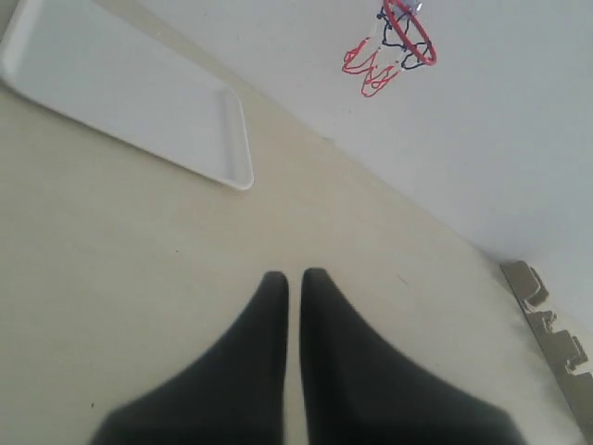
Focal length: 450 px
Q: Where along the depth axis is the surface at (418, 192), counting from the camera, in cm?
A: 85.5
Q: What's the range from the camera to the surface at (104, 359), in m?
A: 0.289
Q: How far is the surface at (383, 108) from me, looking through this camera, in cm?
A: 72.7
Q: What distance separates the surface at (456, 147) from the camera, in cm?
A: 78.9
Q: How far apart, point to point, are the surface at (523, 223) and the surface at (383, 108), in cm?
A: 42.9
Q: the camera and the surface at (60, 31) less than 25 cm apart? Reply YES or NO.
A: NO
